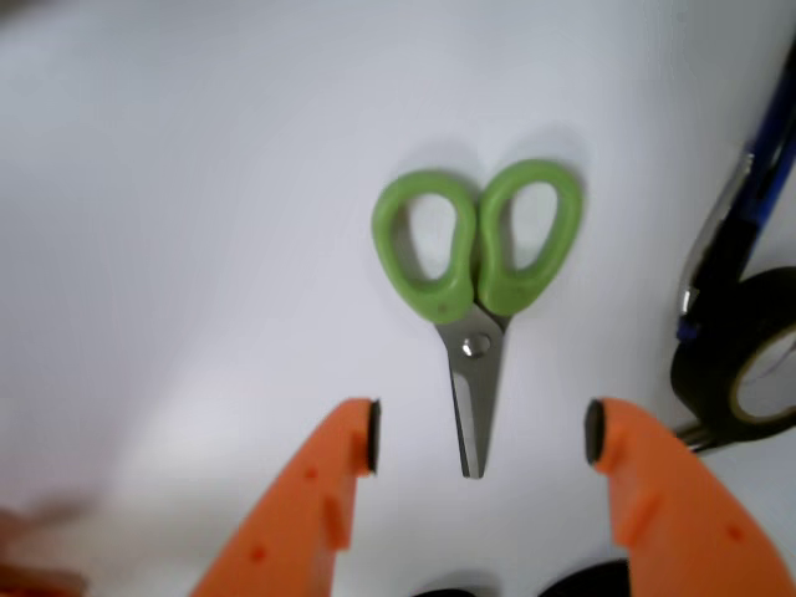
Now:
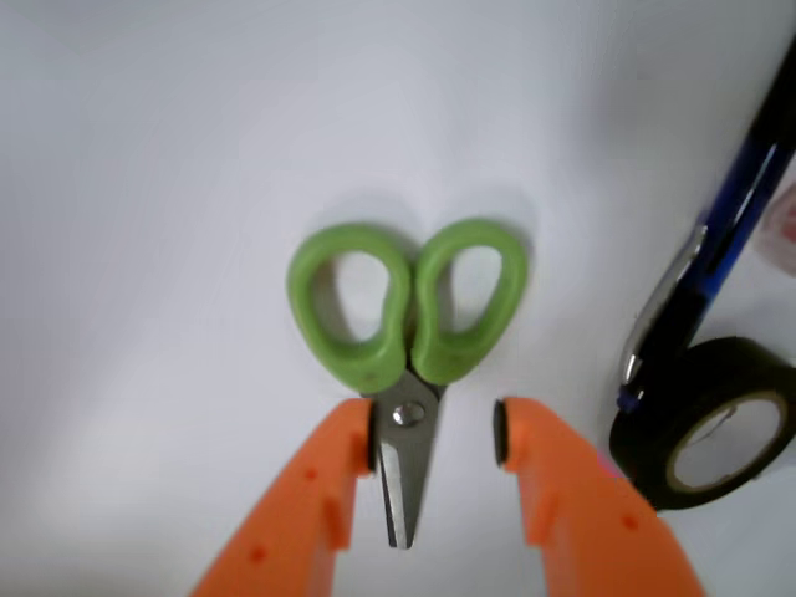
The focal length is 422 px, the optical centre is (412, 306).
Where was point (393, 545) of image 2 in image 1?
[466, 474]
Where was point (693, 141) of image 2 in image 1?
[735, 72]
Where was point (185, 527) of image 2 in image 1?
[291, 450]
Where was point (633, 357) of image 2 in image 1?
[689, 288]
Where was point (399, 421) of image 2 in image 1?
[468, 352]
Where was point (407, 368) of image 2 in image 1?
[474, 302]
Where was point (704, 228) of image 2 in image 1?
[751, 157]
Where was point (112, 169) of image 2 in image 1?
[237, 136]
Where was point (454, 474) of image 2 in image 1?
[519, 407]
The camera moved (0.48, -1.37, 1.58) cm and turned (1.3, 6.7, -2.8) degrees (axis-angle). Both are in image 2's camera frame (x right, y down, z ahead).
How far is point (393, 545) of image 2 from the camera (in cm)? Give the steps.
Same point in image 1: (466, 474)
Lens distortion: small
Without the rotation = (466, 474) rotated by (-1.3, -6.7, 2.8) degrees = (408, 485)
Parallax in y = 485 - 545 = -60 px
Pixels from centre = 485 - 306 = 179 px
Depth = (focal length * move down - pixels from centre * move ahead) / parallax = (422 * (-1.37) - 179 * 1.58) / (-60) = (-578.14 - 282.82) / (-60) = -860.96 / (-60) = 14.3 cm
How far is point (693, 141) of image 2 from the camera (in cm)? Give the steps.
Same point in image 1: (735, 72)
Lens distortion: small
Without the rotation = (735, 72) rotated by (-1.3, -6.7, 2.8) degrees = (669, 115)
Parallax in y = 115 - 141 = -26 px
Pixels from centre = 115 - 306 = -191 px
Depth = (focal length * move down - pixels from centre * move ahead) / parallax = (422 * (-1.37) - (-191) * 1.58) / (-26) = (-578.14 - (-301.78)) / (-26) = -276.36 / (-26) = 10.6 cm
